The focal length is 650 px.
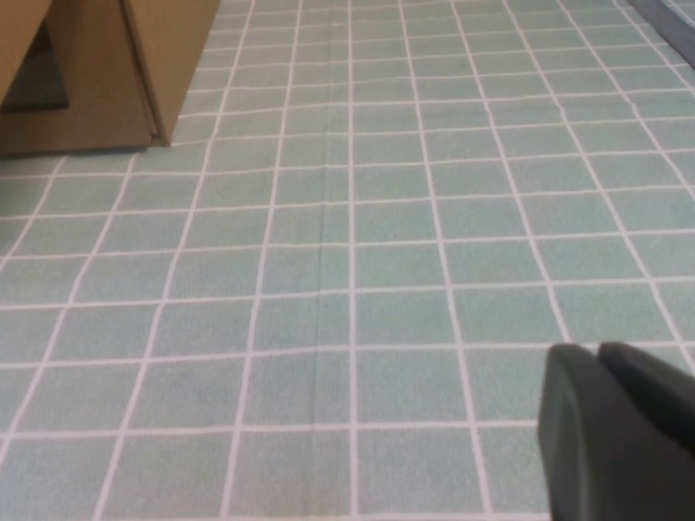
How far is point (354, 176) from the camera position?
1.318 ft

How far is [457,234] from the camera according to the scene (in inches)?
13.81

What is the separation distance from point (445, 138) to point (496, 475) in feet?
0.81

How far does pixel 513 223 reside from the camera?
0.35 m

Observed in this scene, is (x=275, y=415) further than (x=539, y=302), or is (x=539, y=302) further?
(x=539, y=302)

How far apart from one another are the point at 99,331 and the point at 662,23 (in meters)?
0.49

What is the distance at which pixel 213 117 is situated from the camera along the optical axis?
47.2 cm

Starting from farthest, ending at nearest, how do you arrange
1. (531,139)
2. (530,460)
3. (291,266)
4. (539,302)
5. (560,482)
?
(531,139)
(291,266)
(539,302)
(530,460)
(560,482)

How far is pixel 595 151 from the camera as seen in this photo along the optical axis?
403 millimetres

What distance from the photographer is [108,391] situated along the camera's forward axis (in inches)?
11.25

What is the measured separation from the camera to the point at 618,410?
0.246ft

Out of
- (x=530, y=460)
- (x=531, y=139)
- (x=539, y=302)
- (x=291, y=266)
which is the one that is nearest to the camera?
(x=530, y=460)

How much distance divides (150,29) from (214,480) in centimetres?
29.6

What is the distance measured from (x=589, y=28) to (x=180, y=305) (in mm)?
418

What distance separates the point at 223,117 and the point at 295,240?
159 mm

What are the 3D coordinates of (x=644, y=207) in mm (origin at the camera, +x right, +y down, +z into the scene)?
(165, -33, 357)

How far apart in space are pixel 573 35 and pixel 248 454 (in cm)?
44.3

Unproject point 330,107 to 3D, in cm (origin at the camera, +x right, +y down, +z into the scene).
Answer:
(-0.6, -11.5, 47.1)

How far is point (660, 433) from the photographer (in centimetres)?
6.5

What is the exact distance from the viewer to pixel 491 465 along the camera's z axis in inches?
9.61

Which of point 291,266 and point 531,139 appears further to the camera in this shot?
point 531,139

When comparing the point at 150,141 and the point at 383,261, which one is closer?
the point at 383,261

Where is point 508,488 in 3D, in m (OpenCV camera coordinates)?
(0.061, 0.079, 0.237)
